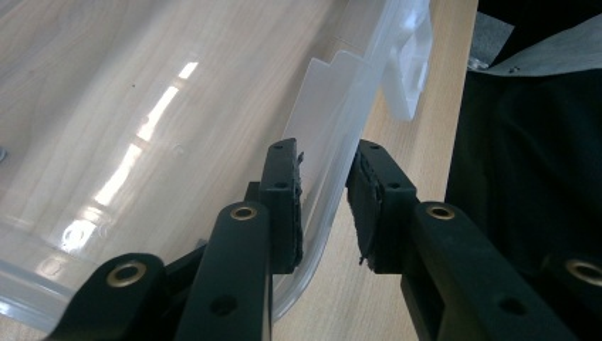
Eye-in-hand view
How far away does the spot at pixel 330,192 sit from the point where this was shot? Estimated at 8.9 cm.
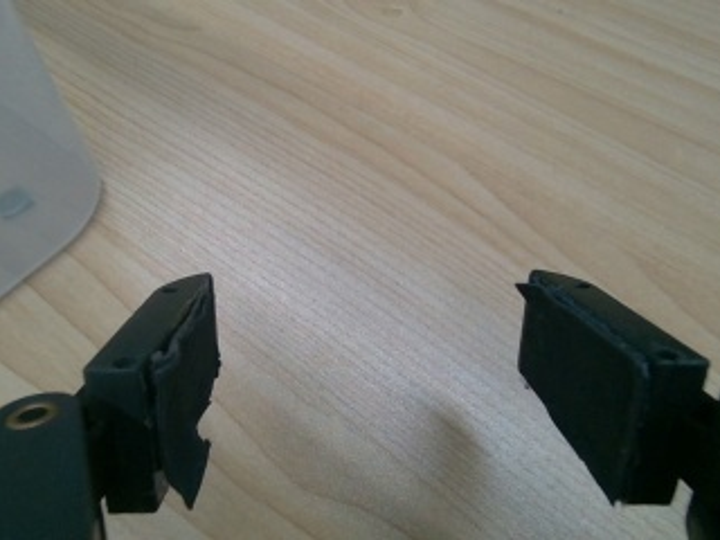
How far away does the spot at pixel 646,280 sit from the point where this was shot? Estimated at 15.2 cm.
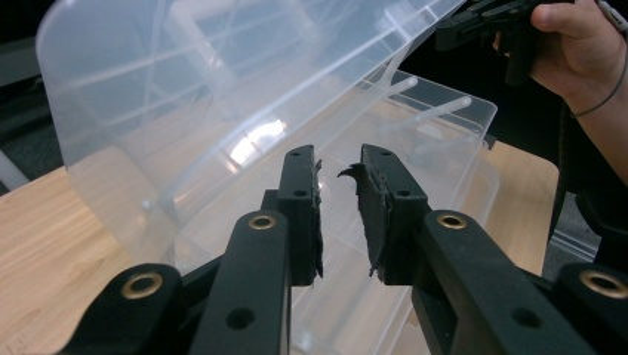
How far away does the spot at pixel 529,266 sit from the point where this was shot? Estimated at 38.8 cm.
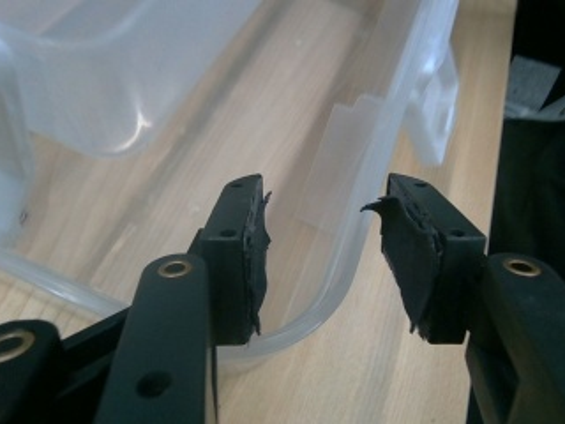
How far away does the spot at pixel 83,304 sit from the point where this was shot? Estimated at 18.6 cm.
